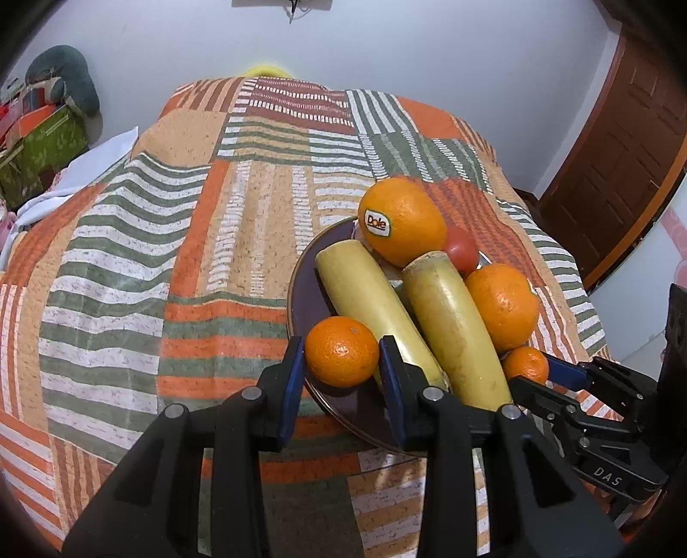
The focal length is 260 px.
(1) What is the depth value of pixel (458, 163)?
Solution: 35.3 centimetres
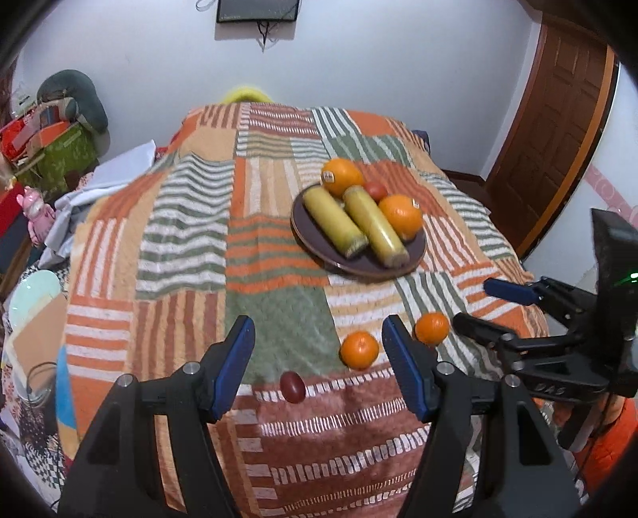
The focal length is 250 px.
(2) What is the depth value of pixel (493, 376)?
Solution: 20.7 centimetres
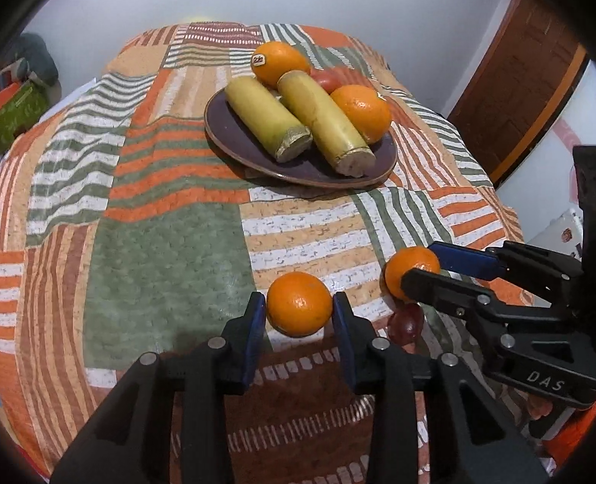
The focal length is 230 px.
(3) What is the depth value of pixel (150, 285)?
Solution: 11.4 centimetres
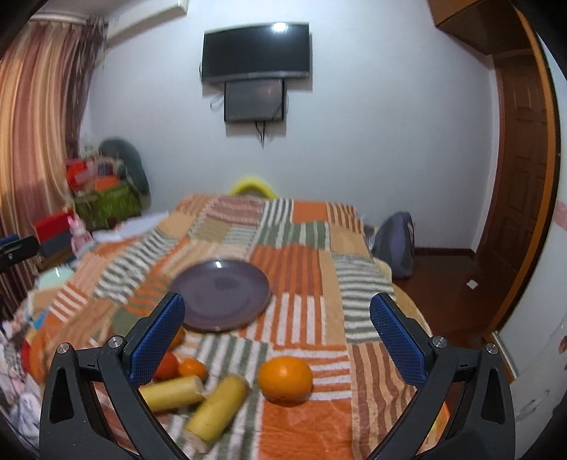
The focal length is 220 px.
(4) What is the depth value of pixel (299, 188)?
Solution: 150.5 centimetres
